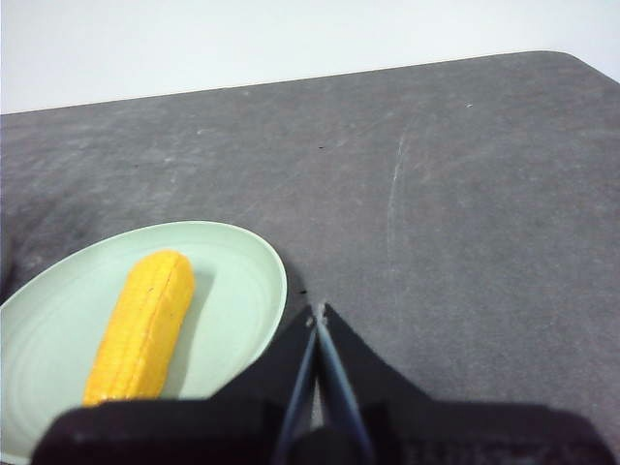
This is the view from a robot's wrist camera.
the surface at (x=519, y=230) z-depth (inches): 13.4
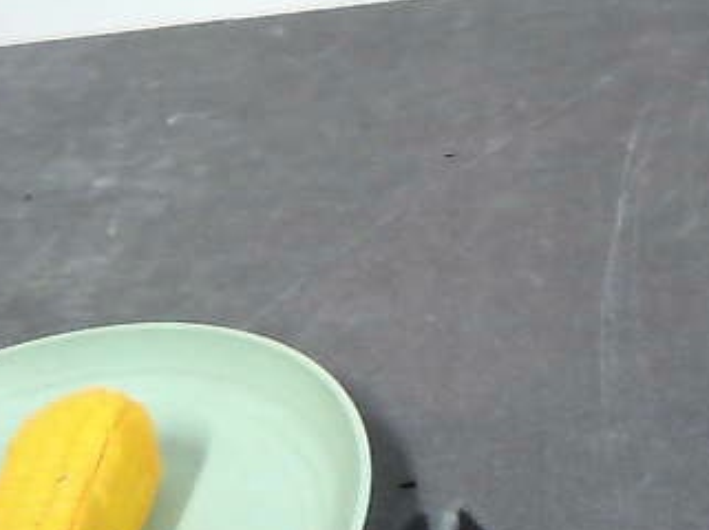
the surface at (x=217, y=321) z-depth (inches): 16.4
